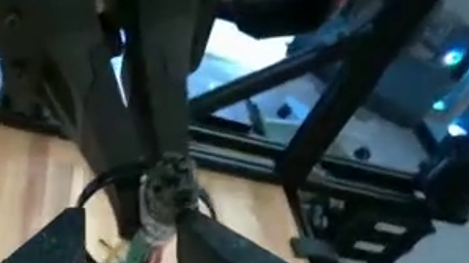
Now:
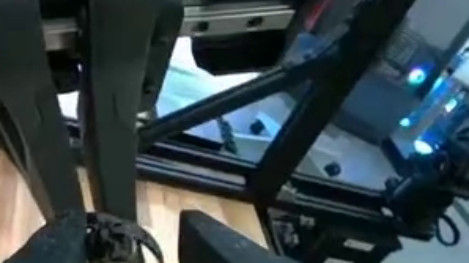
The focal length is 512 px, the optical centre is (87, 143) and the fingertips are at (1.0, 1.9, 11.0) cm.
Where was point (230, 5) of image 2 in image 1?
out of view
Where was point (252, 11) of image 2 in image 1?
out of view
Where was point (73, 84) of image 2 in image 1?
[116, 49]
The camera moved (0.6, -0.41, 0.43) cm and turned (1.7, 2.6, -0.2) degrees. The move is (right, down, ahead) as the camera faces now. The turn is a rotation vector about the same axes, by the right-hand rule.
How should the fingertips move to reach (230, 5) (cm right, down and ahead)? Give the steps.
In image 1: out of view, so can't triangulate
Depth ~ 17.5 cm
Right of the camera = (x - centre x) * depth / focal length = (230 - 87) * 17.5 / 512 = 4.9 cm
Down from the camera = (y - centre y) * depth / focal length = (5 - 143) * 17.5 / 512 = -4.7 cm
Offset = (right, down, depth) - fingertips = (4.9, -4.7, 17.5) - (1.0, 1.9, 11.0) = (3.9, -6.6, 6.5) cm
Between the fingers? no
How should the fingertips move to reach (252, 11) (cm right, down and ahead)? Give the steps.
In image 1: out of view, so can't triangulate
Depth ~ 17.6 cm
Right of the camera = (x - centre x) * depth / focal length = (252 - 87) * 17.6 / 512 = 5.7 cm
Down from the camera = (y - centre y) * depth / focal length = (11 - 143) * 17.6 / 512 = -4.5 cm
Offset = (right, down, depth) - fingertips = (5.7, -4.5, 17.6) - (1.0, 1.9, 11.0) = (4.7, -6.4, 6.6) cm
Between the fingers? no
